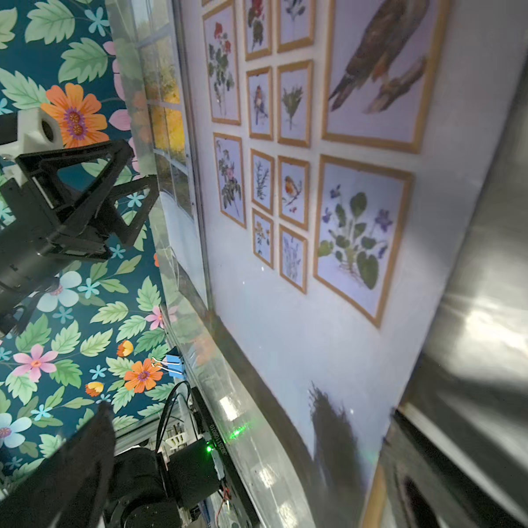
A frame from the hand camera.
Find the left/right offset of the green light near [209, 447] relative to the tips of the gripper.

4.4cm left

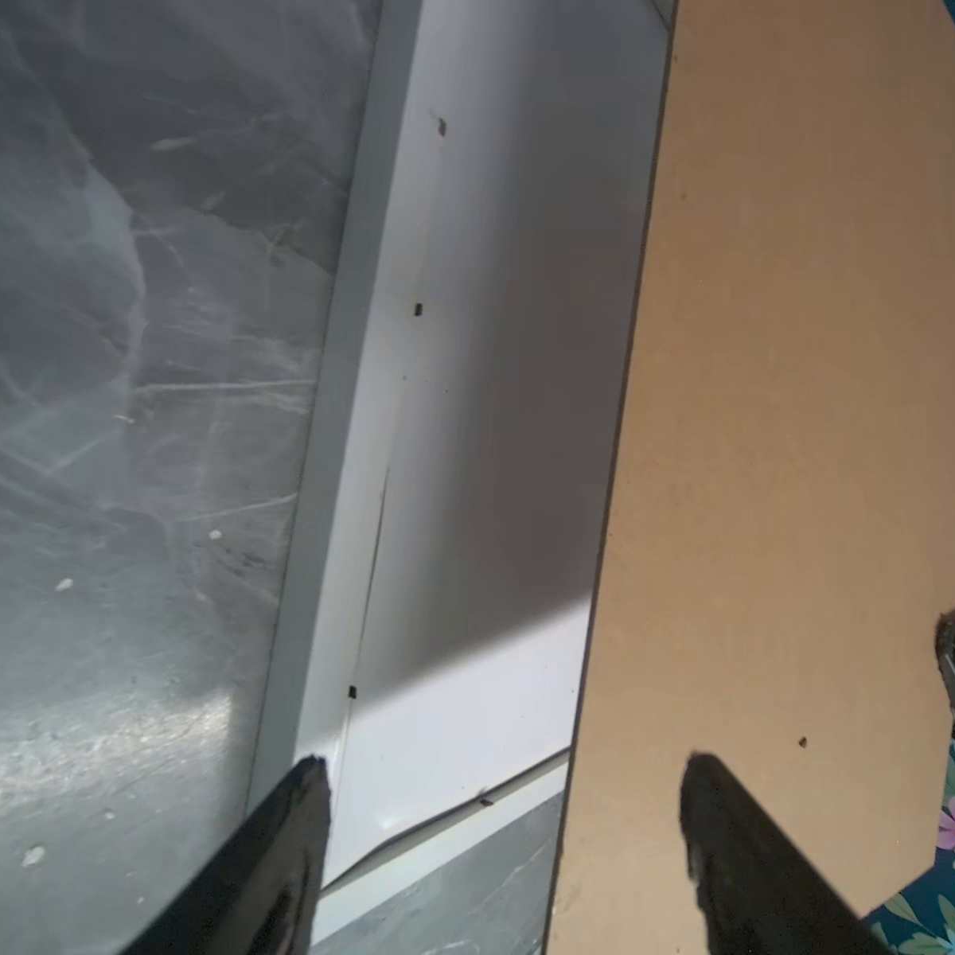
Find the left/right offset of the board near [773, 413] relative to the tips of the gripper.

9.2cm right

